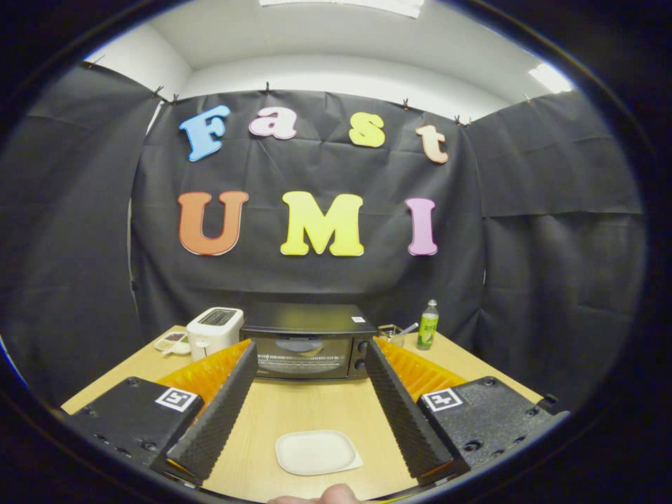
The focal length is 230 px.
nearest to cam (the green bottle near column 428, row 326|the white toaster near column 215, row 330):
white toaster
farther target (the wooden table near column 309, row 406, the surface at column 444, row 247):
surface at column 444, row 247
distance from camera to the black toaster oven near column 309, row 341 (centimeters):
49.4
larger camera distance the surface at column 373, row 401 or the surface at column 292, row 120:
surface at column 292, row 120
